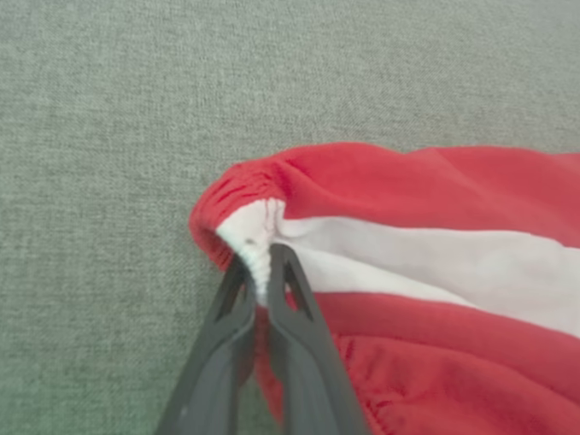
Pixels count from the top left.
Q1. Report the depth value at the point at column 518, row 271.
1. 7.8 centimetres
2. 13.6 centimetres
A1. 2. 13.6 centimetres

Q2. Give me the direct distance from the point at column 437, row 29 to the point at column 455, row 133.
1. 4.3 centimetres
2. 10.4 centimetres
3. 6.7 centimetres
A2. 3. 6.7 centimetres

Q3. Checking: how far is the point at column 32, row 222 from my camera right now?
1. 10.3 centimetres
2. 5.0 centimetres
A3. 1. 10.3 centimetres

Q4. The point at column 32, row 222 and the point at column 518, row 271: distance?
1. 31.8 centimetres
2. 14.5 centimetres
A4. 2. 14.5 centimetres

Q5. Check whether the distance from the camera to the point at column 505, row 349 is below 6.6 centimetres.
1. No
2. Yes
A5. 1. No

